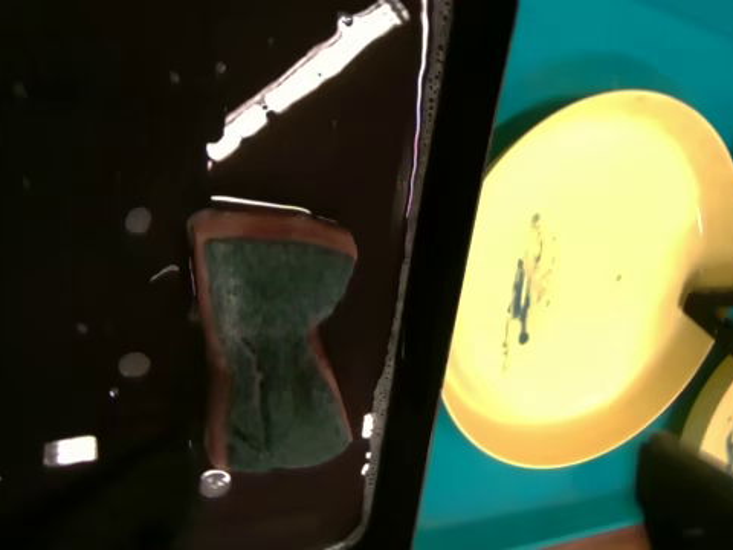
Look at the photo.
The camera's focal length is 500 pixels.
How should I move — left/right, up/down — so the gripper aims at the tray seen at column 724, row 52? In centimeters, please.
right: 15.9 cm, then up: 6.5 cm
In this wrist-cam shot, is the plate seen at column 608, row 220 right of the fingers?
yes
What distance separates the tray seen at column 724, row 52 from the camera? In centimeters, please.
25.3 cm
